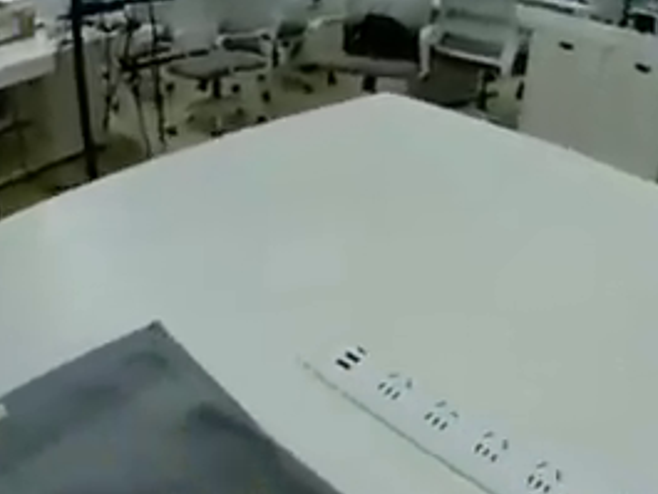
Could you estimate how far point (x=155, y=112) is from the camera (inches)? 129.4 inches, roughly.
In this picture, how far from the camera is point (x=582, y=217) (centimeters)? Roughly 59.5 centimeters.
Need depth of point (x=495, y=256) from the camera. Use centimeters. Roughly 51.7 centimeters.
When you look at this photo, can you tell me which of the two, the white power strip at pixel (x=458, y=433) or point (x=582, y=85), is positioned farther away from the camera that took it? Point (x=582, y=85), it's more distant.
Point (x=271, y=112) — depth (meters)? Around 3.180 meters.
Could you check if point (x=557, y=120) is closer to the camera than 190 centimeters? no
